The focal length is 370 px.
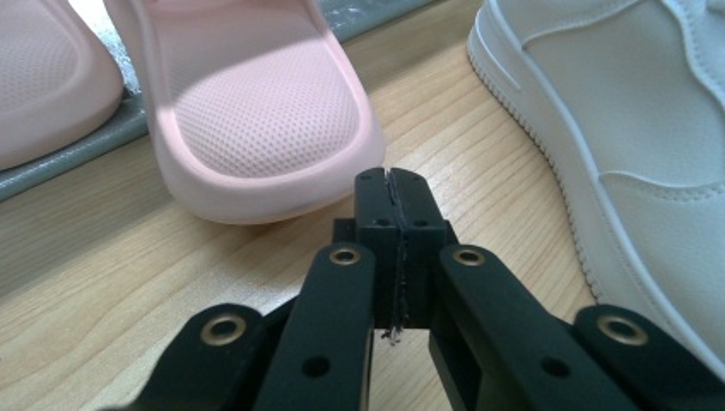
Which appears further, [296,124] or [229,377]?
[296,124]

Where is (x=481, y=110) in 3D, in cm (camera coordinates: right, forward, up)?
(7.0, 21.9, 5.6)

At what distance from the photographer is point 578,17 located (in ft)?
0.518

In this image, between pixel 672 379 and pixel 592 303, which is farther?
pixel 592 303

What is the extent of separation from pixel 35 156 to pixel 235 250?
0.296ft

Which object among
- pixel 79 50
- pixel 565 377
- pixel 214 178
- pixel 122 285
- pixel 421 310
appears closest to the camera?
pixel 565 377

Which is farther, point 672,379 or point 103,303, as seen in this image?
point 103,303

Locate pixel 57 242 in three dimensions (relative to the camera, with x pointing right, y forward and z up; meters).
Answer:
(-0.124, 0.149, -0.015)

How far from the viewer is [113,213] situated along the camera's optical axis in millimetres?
159

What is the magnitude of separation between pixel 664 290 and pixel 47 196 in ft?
0.818

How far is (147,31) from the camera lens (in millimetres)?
164

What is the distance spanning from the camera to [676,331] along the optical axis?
12.9 cm

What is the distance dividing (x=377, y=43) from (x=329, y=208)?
13.0 cm

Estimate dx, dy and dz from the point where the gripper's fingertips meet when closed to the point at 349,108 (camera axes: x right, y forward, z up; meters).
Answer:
(-0.010, 0.039, 0.034)

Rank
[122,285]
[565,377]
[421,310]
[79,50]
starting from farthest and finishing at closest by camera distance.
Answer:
[79,50]
[122,285]
[421,310]
[565,377]

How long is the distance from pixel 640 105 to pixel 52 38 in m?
0.250

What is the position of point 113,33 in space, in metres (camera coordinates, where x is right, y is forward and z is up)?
(-0.145, 0.215, 0.101)

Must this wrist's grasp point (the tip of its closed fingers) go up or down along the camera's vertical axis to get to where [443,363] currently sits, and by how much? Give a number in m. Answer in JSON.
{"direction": "down", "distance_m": 0.036}

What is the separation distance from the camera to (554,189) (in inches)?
7.60

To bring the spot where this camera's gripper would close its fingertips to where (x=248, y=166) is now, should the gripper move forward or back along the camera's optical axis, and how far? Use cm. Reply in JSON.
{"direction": "forward", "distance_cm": 2.0}

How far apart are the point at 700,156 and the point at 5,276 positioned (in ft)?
0.832

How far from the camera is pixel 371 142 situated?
0.466 feet

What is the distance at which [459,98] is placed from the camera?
0.730ft

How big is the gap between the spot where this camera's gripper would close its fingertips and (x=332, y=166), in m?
0.029

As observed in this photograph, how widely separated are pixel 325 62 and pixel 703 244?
0.504 ft

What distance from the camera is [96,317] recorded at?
136mm

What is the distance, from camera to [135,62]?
0.553ft
